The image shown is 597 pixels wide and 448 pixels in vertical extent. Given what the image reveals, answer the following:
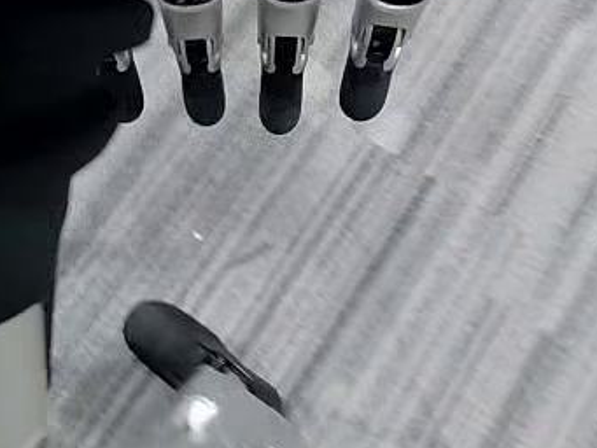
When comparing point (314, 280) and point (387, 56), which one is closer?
point (387, 56)

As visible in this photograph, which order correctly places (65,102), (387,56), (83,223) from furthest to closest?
(83,223), (387,56), (65,102)

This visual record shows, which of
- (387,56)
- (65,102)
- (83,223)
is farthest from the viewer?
(83,223)

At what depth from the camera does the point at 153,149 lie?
0.579 metres

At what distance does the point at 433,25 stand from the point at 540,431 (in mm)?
439

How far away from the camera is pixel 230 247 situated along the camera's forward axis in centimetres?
56.1

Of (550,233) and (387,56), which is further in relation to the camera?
(550,233)

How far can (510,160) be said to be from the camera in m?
0.610

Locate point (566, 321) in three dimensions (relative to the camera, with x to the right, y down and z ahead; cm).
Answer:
(26.6, 9.8, 57.9)

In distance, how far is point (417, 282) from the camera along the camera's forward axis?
1.876 feet

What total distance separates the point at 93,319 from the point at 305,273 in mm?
218

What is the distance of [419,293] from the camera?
0.570m

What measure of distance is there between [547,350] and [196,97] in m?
0.500

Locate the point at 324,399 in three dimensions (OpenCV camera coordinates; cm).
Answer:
(2.5, 17.2, 53.4)

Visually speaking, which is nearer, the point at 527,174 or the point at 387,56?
the point at 387,56

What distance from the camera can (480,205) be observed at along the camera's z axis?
59.6cm

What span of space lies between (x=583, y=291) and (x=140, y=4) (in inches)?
24.02

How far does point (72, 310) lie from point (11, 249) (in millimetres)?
514

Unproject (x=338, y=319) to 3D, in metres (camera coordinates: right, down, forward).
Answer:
(0.040, 0.096, 0.555)

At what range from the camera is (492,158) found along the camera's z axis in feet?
1.999

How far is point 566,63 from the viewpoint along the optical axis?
639mm

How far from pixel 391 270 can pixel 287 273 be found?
0.105 metres

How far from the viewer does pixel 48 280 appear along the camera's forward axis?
71 millimetres
